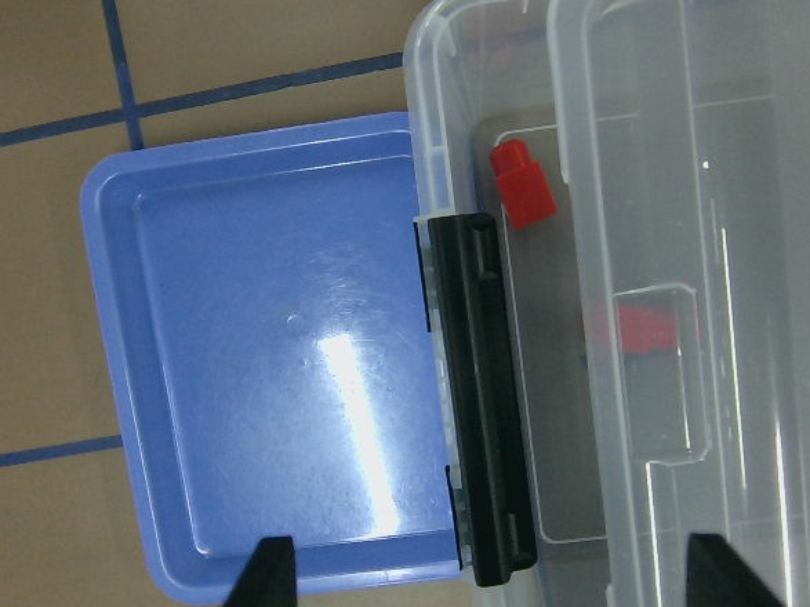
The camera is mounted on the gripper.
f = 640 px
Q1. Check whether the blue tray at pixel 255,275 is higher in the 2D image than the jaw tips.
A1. Yes.

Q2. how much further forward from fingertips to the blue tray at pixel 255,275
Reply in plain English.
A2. That'd be 321 mm.

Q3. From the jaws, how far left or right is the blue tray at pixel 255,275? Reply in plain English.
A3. That's 153 mm left.

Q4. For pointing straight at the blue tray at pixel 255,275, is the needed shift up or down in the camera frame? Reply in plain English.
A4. Up from the camera's view.

